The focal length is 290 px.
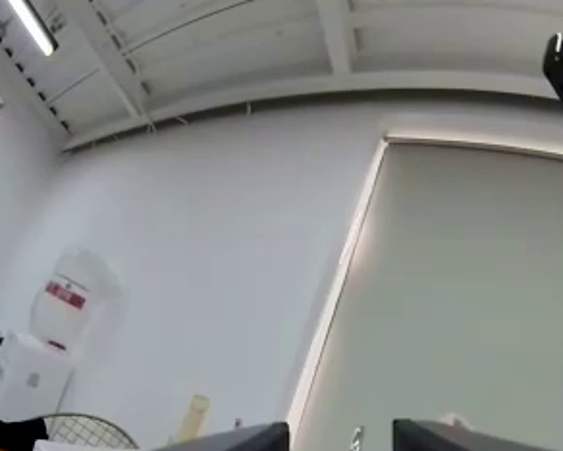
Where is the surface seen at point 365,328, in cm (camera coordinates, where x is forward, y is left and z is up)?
(99.6, -30.6, -38.1)

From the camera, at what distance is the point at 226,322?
1038 mm

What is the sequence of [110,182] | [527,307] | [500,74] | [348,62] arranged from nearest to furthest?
[527,307]
[500,74]
[348,62]
[110,182]

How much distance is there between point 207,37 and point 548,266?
244.5 centimetres

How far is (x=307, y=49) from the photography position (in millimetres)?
1785

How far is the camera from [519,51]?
117.7 centimetres

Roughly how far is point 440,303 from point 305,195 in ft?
2.509

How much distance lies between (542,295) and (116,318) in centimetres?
183.7

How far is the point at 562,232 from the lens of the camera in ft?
3.036

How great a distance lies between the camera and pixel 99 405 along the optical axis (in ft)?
3.261

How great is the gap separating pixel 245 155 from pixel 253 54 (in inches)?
30.31

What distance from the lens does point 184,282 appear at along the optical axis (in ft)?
4.134

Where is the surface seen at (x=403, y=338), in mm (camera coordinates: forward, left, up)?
(917, -432, -398)

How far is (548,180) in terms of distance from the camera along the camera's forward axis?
3.658ft

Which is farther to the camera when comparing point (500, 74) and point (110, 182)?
point (110, 182)

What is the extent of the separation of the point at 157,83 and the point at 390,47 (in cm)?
191.4

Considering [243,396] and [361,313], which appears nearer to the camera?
[243,396]

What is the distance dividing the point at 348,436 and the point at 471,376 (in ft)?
1.542

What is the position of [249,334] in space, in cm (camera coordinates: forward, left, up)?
(97.2, 12.0, -37.4)

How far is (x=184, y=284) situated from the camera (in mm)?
1251

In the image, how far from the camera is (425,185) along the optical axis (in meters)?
1.351

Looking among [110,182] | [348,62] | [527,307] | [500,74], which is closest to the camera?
[527,307]
